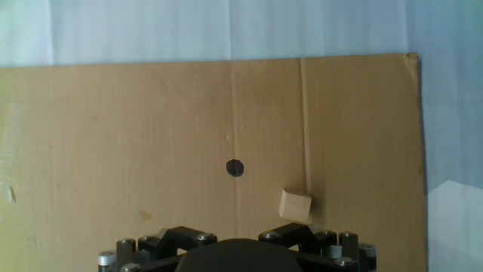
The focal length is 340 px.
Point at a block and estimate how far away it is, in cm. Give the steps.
Pixel: (296, 201)
Endpoints: (280, 203), (309, 208)
Span in the image = sqrt((309 - 280)^2 + (208 - 203)^2) = 29 px
True span: about 3.5 cm
Distance = focal length * true span / span in the image = 340 * 3.5 / 29 = 41.0 cm
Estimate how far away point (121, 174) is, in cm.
41.3
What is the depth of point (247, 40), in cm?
42.3
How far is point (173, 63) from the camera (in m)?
0.417
